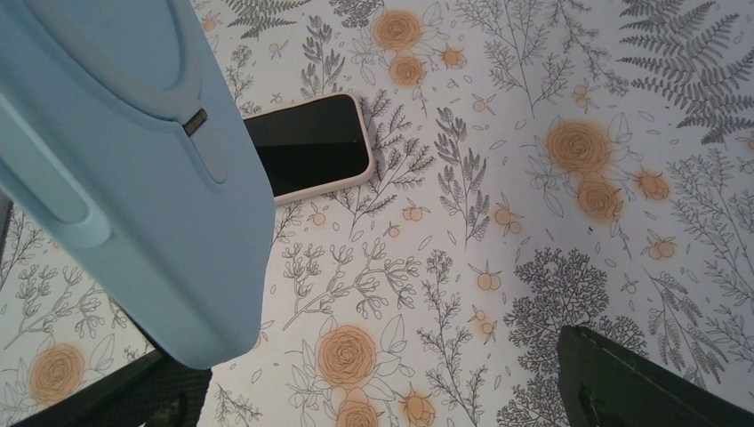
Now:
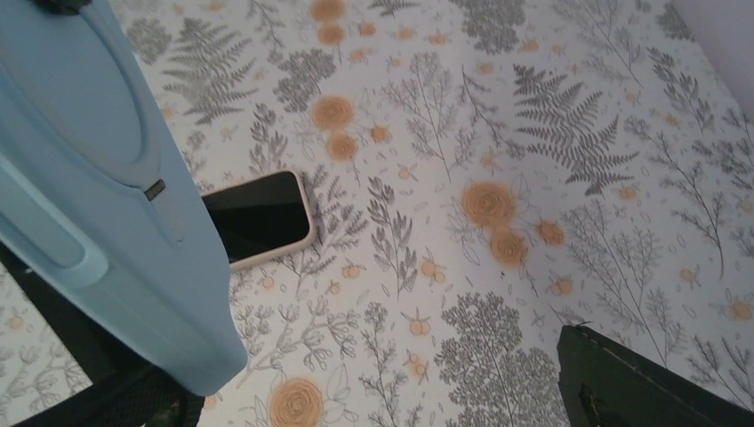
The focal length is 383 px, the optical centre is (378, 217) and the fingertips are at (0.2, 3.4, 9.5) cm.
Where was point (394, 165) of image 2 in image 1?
[468, 94]
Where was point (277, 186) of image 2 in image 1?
[332, 111]
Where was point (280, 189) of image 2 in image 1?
[335, 115]
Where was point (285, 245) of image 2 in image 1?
[340, 179]
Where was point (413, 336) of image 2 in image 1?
[480, 291]
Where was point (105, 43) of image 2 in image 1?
out of view
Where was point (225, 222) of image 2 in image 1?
[271, 151]
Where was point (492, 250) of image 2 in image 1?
[579, 201]
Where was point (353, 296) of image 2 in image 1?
[414, 241]
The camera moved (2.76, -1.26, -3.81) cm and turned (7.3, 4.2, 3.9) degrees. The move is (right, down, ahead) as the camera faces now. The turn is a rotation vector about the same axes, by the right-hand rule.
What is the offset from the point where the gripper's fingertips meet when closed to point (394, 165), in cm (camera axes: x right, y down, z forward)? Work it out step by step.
In image 1: (468, 94)
Lens distortion: small
Without the rotation = (468, 94) rotated by (-7.3, -4.2, -3.9) degrees = (430, 143)
Parallax in x = 430 - 394 = 36 px
Pixels from centre = 430 - 378 = 52 px
Depth = (focal length * move right - pixels from centre * move ahead) / parallax = (383 * 2.76 - 52 * (-3.81)) / 36 = (1057.08 - (-198.12)) / 36 = 1255.2 / 36 = 34.9 cm
Right of the camera = (x - centre x) * depth / focal length = (394 - 378) * 34.9 / 383 = 1.5 cm
Down from the camera = (y - centre y) * depth / focal length = (165 - 217) * 34.9 / 383 = -4.7 cm
From the fingertips = (right, down, depth) - fingertips = (1.5, -4.7, 34.9) - (0.2, 3.4, 9.5) = (1.3, -8.1, 25.4) cm
Would closing now pinch that exact spot? no
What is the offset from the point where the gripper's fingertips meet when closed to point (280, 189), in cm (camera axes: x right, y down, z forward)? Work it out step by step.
In image 1: (335, 115)
Lens distortion: small
Without the rotation = (335, 115) rotated by (-7.3, -4.2, -3.9) degrees = (303, 169)
Parallax in x = 303 - 280 = 23 px
Pixels from centre = 303 - 378 = -75 px
Depth = (focal length * move right - pixels from centre * move ahead) / parallax = (383 * 2.76 - (-75) * (-3.81)) / 23 = (1057.08 - 285.75) / 23 = 771.33 / 23 = 33.5 cm
Right of the camera = (x - centre x) * depth / focal length = (280 - 378) * 33.5 / 383 = -8.6 cm
Down from the camera = (y - centre y) * depth / focal length = (189 - 217) * 33.5 / 383 = -2.4 cm
From the fingertips = (right, down, depth) - fingertips = (-8.6, -2.4, 33.5) - (0.2, 3.4, 9.5) = (-8.8, -5.8, 24.0) cm
Would closing now pinch that exact spot? no
